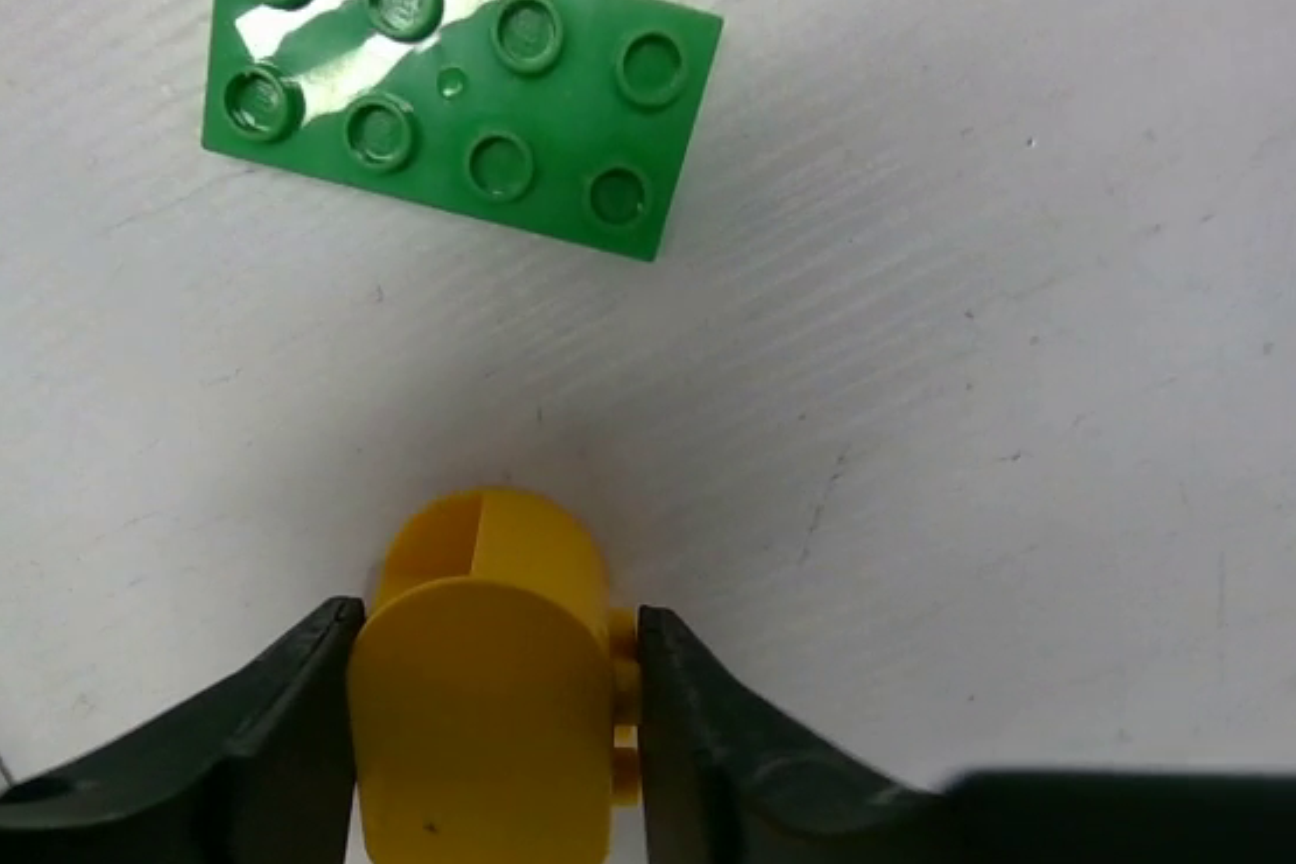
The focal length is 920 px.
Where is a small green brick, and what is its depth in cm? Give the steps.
Pixel: (489, 87)
Edges: (214, 17), (689, 137)
Apparent size = sqrt((689 - 214)**2 + (137 - 17)**2) = 490 px
True size ~ 6.3 cm
Distance = focal length * true size / apparent size = 920 * 6.3 / 490 = 11.8 cm
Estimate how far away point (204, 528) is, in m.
0.157
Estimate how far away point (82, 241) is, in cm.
13.7
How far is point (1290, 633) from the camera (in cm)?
15.9
